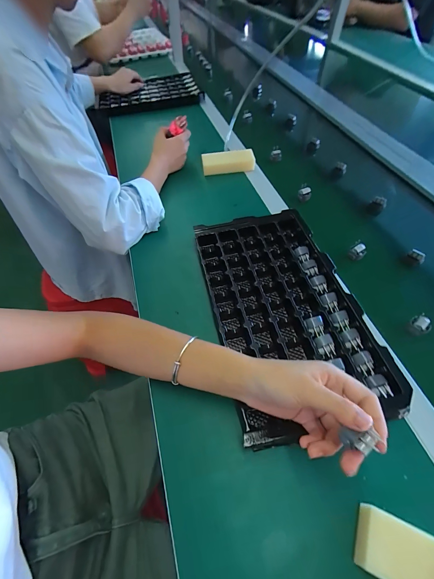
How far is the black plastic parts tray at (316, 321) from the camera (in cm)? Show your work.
Edges: (242, 217), (297, 443)
True size ≈ 35.6 cm
Size in the image = √((297 − 242)² + (443 − 217)²) = 233 px
Focal length ≈ 260 px
Distance = focal length × true size / size in the image = 260 × 35.6 / 233 = 39.7 cm
